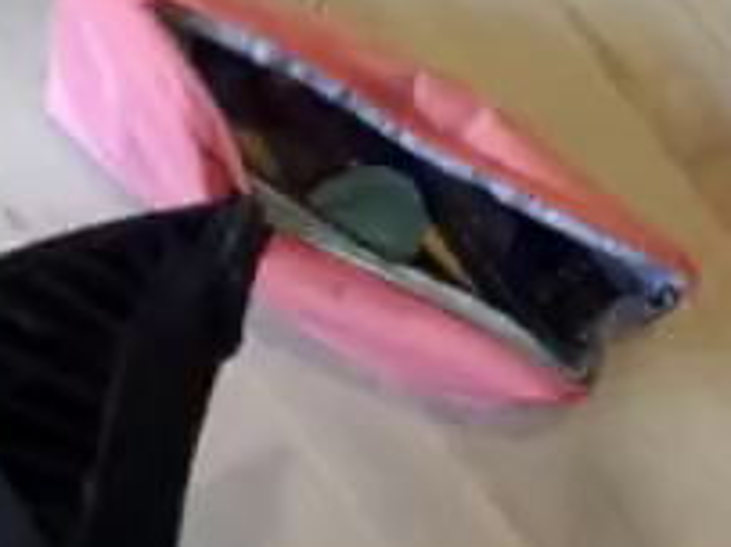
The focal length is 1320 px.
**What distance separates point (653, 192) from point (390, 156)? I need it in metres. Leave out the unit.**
0.117

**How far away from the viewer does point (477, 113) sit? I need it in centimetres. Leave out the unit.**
41.4

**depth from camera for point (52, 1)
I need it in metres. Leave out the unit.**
0.483

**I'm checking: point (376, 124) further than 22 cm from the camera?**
yes

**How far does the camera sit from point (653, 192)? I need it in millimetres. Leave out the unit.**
508

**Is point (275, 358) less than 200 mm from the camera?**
no

